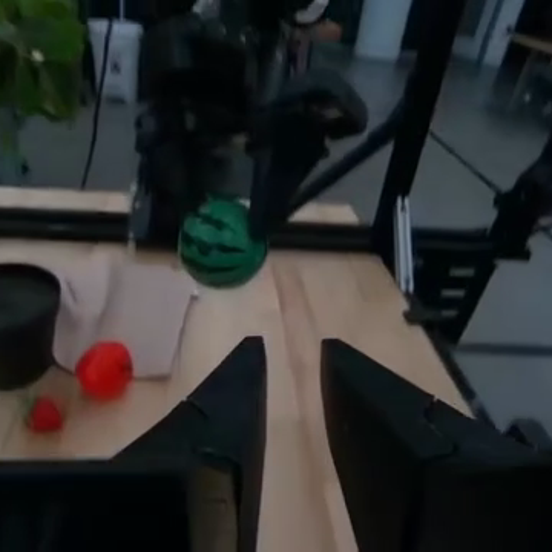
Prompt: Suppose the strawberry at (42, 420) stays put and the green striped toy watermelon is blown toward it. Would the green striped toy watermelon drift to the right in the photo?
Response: no

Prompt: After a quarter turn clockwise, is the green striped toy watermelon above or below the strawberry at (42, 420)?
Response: below

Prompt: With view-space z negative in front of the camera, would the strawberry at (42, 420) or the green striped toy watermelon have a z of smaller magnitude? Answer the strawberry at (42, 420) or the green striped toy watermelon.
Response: the green striped toy watermelon

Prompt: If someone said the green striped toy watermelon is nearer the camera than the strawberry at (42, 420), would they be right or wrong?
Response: right

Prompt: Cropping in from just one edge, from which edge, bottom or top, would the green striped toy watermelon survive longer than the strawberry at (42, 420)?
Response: bottom

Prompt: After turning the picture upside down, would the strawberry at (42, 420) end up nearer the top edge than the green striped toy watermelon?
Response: yes

